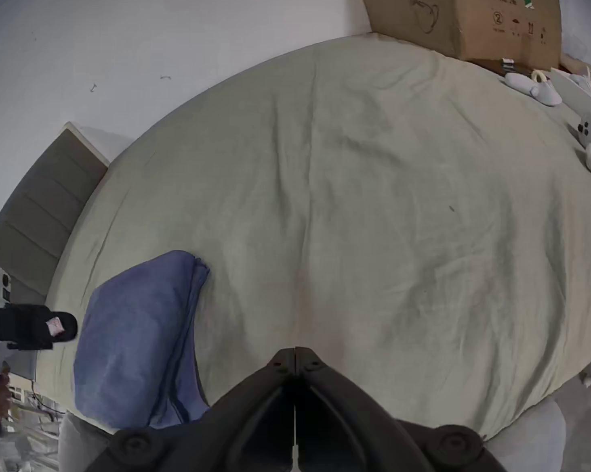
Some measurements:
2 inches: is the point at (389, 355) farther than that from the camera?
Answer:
Yes
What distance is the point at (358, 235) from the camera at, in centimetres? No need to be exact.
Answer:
19 centimetres
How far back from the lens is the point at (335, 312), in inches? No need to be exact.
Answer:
6 inches
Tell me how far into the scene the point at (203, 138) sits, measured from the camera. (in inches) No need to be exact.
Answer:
18 inches
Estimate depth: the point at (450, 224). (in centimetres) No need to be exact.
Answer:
16 centimetres
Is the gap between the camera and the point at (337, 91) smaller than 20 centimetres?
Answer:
No
